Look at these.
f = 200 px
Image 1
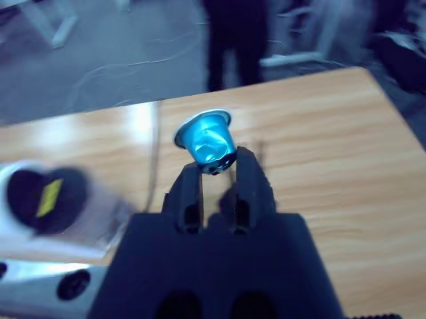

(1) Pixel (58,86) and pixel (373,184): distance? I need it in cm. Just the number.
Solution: 260.8
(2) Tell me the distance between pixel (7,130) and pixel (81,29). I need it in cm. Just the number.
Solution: 280.6
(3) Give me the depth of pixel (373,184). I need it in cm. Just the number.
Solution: 38.8
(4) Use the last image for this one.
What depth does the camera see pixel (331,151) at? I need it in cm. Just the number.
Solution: 43.3
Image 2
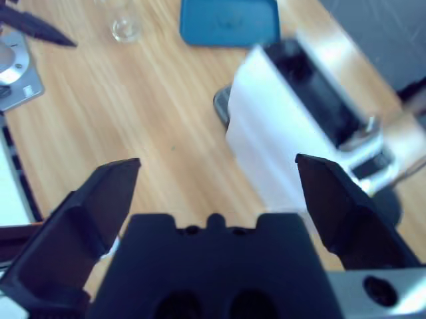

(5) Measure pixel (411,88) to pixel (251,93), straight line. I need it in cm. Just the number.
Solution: 142.9
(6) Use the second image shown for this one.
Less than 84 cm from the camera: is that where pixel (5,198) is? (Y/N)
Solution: Y.
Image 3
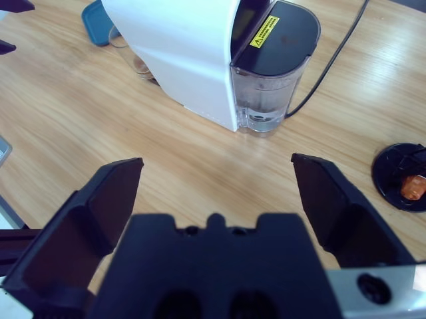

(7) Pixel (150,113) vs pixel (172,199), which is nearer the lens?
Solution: pixel (172,199)
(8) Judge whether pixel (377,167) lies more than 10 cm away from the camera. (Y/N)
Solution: Y.
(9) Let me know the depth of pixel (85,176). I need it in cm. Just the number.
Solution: 40.3
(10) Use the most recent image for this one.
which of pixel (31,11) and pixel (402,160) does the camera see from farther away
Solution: pixel (31,11)
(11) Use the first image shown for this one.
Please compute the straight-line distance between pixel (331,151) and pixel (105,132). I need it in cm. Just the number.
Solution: 56.8
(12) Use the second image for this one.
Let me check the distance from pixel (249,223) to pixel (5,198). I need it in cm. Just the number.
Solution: 47.1
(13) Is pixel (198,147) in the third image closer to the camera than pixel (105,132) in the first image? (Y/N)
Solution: Y.
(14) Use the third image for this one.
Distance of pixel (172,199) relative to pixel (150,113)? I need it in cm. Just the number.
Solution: 19.2
